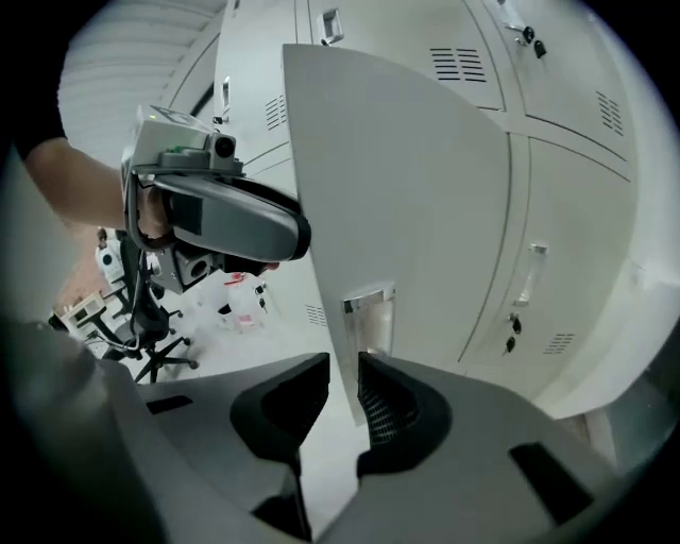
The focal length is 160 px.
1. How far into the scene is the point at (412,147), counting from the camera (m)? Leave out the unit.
0.174
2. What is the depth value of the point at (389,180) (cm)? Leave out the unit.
20.7
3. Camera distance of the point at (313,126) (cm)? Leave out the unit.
20.6
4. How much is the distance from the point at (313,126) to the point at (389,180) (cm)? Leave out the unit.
15.4
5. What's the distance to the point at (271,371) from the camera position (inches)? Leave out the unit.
2.7
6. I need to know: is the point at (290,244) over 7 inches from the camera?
no
